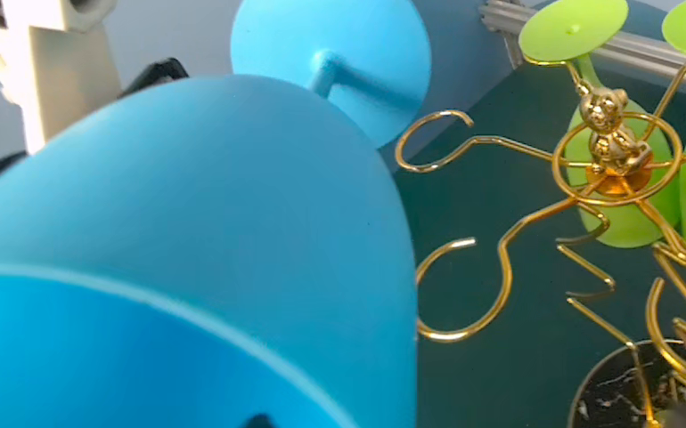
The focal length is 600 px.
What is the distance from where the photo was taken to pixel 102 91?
257mm

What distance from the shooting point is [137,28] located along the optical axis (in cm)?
70.5

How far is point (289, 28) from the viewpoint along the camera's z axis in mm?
231

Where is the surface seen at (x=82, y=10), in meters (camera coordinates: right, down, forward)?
(-0.091, -0.070, 0.226)

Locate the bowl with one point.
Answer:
(79, 348)

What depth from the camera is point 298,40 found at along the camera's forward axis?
23.2cm

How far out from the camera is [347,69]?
0.766ft

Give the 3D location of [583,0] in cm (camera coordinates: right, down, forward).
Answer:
(16.6, -13.8, 37.8)

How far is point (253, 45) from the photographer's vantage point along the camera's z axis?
0.789 ft

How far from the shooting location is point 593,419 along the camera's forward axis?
0.499m

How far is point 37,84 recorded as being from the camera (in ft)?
0.771
